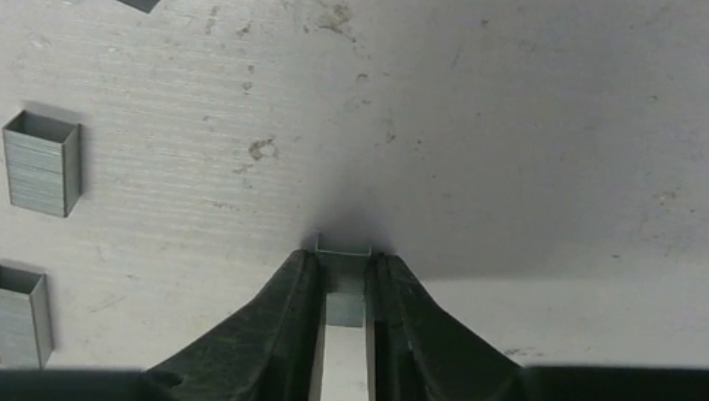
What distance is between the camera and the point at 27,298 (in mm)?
158

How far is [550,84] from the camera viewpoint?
0.377 ft

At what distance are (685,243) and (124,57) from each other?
12.6 centimetres

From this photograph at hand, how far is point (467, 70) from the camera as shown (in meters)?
0.11

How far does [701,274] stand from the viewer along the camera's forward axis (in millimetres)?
144

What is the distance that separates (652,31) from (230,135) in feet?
0.27

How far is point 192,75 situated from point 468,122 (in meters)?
0.06

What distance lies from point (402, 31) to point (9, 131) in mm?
81

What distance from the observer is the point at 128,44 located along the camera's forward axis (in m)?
0.12

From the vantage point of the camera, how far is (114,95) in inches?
4.88

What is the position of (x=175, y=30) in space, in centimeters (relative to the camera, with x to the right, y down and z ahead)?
(-3.3, -3.2, 11.3)

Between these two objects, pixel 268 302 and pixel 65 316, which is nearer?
pixel 268 302

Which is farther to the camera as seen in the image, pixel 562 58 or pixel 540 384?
pixel 562 58

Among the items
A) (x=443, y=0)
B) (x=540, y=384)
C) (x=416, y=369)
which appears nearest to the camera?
(x=540, y=384)

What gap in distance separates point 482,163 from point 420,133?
1.5cm

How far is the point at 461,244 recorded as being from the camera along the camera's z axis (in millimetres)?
144

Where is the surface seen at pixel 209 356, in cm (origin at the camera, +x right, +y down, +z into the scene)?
(-1.9, 2.1, 8.2)

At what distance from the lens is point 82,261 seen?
15.8 centimetres

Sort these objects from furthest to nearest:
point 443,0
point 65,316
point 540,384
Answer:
1. point 65,316
2. point 443,0
3. point 540,384

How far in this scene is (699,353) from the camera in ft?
0.53

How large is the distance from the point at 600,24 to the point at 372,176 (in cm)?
5.4

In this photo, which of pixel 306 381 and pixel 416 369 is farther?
pixel 306 381

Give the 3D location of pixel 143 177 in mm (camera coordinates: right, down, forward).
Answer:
(-47, -5, 138)
